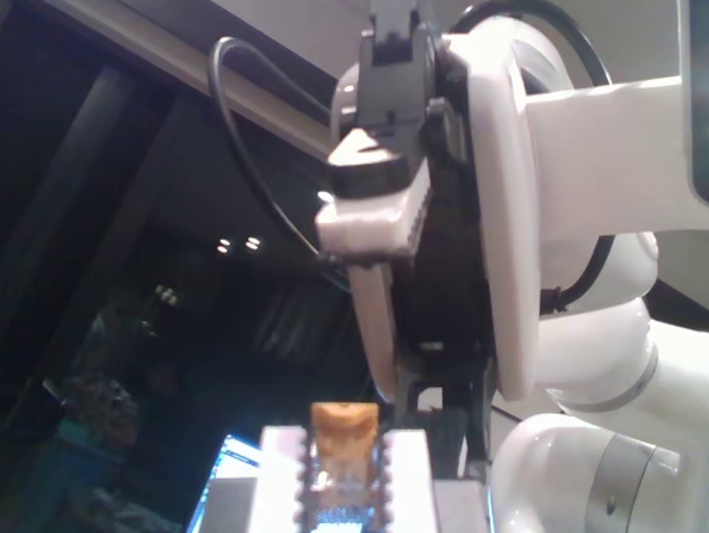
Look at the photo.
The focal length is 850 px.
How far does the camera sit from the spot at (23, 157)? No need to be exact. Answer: 95 inches.
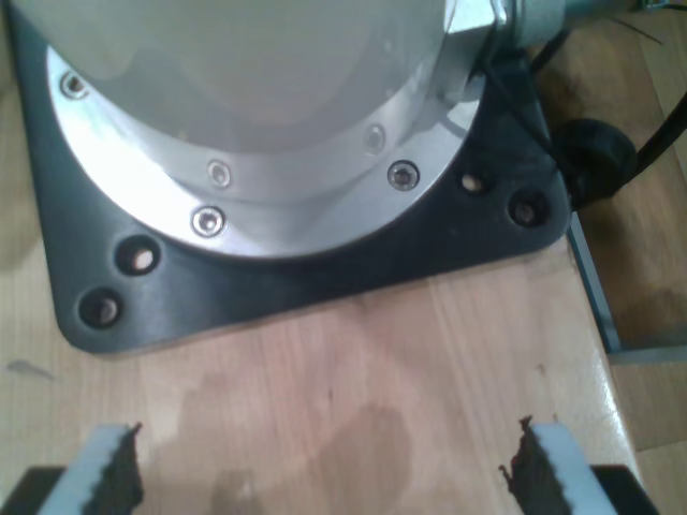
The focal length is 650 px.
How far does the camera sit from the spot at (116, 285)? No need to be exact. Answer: 7 inches.
